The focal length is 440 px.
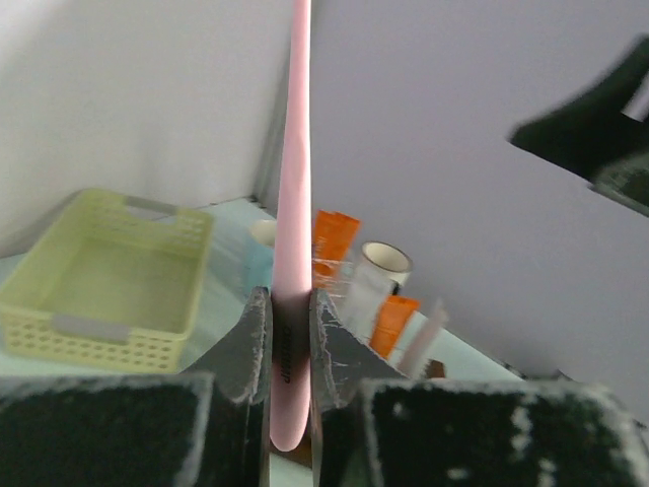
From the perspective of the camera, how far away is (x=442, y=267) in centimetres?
86.3

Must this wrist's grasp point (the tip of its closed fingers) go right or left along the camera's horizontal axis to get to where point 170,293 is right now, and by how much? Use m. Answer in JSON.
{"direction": "left", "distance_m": 0.223}

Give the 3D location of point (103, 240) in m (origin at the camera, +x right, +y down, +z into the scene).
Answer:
(-0.366, -0.004, 0.702)

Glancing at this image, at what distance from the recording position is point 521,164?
74.4cm

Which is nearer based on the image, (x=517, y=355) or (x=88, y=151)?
(x=88, y=151)

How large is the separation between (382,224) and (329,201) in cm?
13.5

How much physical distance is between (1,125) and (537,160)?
78.7 cm

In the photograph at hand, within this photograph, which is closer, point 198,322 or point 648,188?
point 648,188

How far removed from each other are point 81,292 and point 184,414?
648 millimetres

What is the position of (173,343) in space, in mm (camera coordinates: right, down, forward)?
(-171, 113, 484)

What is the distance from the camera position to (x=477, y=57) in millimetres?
741

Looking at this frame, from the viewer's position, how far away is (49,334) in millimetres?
458

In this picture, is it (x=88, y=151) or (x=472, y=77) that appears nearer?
(x=88, y=151)

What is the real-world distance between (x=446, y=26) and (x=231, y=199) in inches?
21.91

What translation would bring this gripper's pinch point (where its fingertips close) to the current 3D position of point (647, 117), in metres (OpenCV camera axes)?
(0.230, -0.106, 0.158)

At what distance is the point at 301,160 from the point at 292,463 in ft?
0.307

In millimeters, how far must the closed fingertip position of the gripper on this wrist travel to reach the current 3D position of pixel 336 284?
585

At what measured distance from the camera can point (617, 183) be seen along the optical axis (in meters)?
0.255

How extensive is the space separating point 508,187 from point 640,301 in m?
0.266

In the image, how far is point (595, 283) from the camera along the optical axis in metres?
0.729

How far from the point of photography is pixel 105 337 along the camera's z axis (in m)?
0.457

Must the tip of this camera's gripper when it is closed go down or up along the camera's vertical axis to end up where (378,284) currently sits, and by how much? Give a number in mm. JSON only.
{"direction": "down", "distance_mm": 30}

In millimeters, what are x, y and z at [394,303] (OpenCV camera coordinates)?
(85, 73, 535)

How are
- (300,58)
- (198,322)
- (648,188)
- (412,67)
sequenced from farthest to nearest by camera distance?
(412,67)
(198,322)
(648,188)
(300,58)

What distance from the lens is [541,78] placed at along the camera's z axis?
69.9cm

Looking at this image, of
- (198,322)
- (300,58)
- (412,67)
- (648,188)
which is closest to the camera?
(300,58)

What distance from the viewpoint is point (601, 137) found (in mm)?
317
